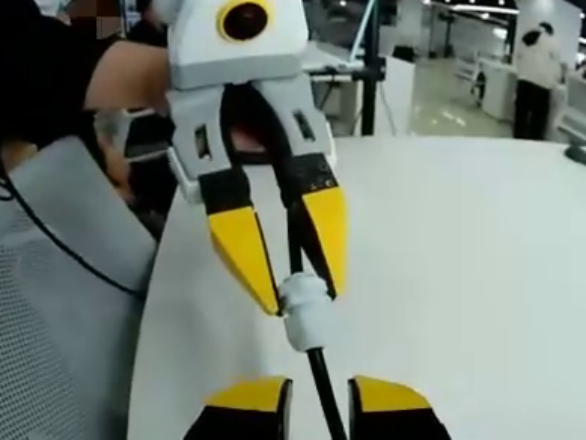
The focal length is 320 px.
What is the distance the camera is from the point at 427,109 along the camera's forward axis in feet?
11.495

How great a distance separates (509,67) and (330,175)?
4.233 m

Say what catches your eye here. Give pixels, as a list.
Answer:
- black cable (330, 415)

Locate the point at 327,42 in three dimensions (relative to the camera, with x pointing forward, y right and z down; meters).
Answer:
(0.667, 0.078, -0.418)

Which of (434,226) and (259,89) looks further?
(434,226)

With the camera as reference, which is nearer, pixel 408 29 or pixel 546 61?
pixel 546 61

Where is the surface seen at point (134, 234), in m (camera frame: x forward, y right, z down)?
(0.333, -0.181, 0.016)

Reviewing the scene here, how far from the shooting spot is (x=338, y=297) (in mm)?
282

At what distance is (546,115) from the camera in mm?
2354

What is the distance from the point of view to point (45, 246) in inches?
8.25

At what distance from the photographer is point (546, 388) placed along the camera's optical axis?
174 mm

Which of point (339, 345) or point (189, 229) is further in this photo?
point (189, 229)

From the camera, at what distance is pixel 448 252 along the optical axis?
1.069ft

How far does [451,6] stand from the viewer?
4.208m

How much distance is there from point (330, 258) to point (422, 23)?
20.136 ft

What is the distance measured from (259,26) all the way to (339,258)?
121 mm

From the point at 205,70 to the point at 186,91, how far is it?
0.064 ft

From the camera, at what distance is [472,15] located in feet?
13.490
